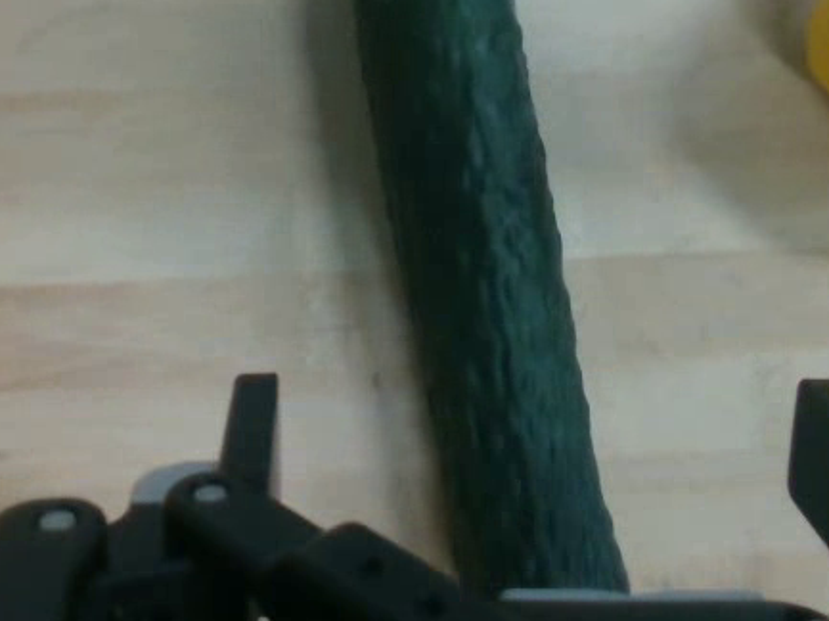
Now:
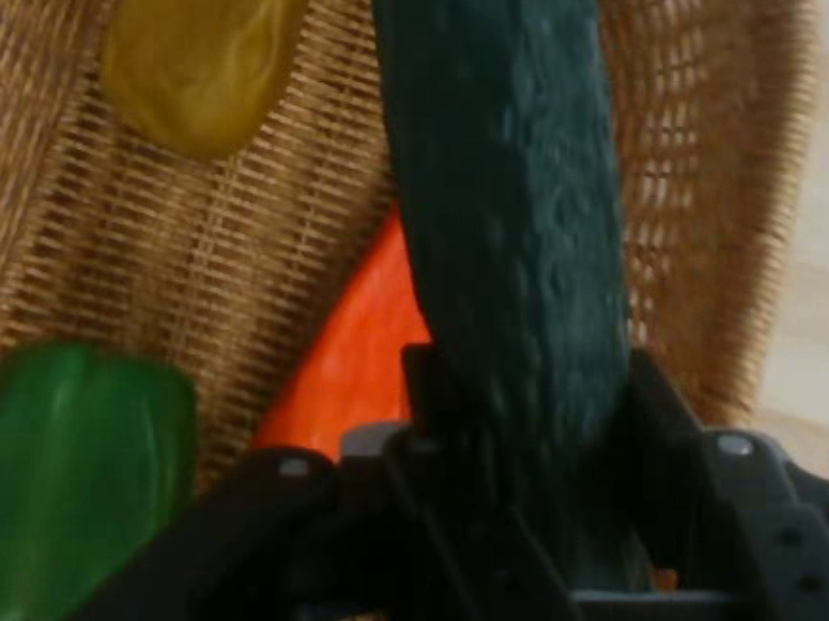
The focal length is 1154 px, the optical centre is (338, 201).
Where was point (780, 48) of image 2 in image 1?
out of view
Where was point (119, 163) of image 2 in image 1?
out of view
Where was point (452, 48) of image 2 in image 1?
moved
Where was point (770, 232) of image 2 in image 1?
out of view
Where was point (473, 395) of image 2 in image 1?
moved
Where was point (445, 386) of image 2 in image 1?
moved
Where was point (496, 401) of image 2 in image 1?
moved
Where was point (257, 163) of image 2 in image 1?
out of view
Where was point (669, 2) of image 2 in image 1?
out of view
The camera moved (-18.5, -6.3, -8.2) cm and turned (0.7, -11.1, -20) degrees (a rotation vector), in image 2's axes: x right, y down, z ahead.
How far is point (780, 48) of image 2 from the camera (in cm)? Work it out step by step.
Same point in image 1: out of view, so can't triangulate
Estimated depth ≈ 31.8 cm
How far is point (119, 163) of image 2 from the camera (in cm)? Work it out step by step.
Same point in image 1: out of view, so can't triangulate
Estimated depth ≈ 37.5 cm
